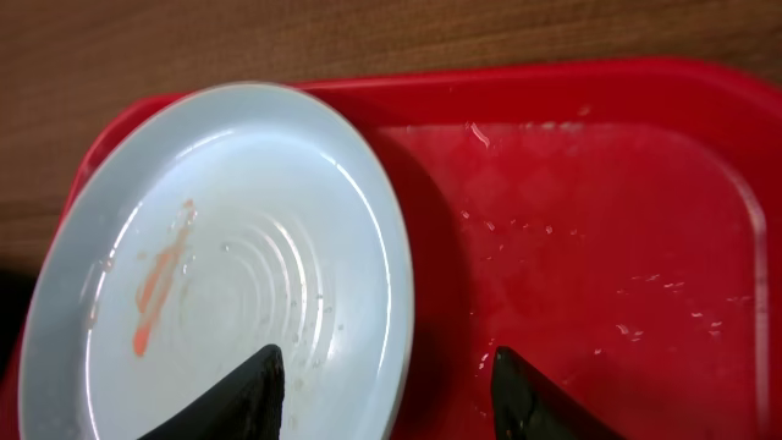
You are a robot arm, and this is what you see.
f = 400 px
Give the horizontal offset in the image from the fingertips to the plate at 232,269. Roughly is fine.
7 cm to the left.
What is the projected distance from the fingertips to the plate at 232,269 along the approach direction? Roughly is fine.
Approximately 7 cm.
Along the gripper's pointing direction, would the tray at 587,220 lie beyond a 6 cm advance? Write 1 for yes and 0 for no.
0
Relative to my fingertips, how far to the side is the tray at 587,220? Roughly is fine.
6 cm to the right.
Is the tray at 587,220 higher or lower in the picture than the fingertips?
Higher.
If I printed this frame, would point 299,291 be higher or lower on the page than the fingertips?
Higher.
